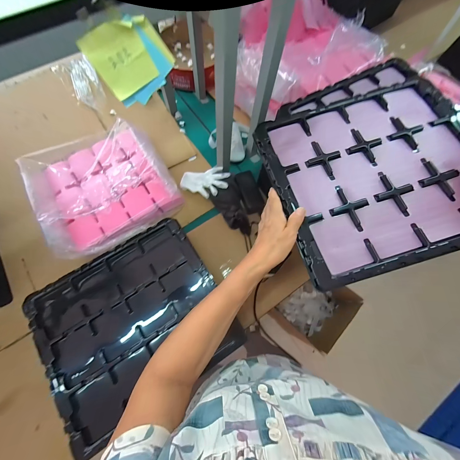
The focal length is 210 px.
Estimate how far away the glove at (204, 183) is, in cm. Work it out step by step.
Opposite edges: (179, 184), (230, 175)
Actual span ≈ 16.1 cm
Span in pixels = √((230 - 179)² + (184 - 175)²) = 52 px
Distance from the camera = focal length × actual span / span in pixels = 210 × 16.1 / 52 = 65.0 cm
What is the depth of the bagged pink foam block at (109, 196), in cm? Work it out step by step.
Opposite edges: (37, 221), (167, 167)
Actual span ≈ 40.7 cm
Span in pixels = √((167 - 37)² + (221 - 167)²) = 141 px
Distance from the camera = focal length × actual span / span in pixels = 210 × 40.7 / 141 = 60.6 cm
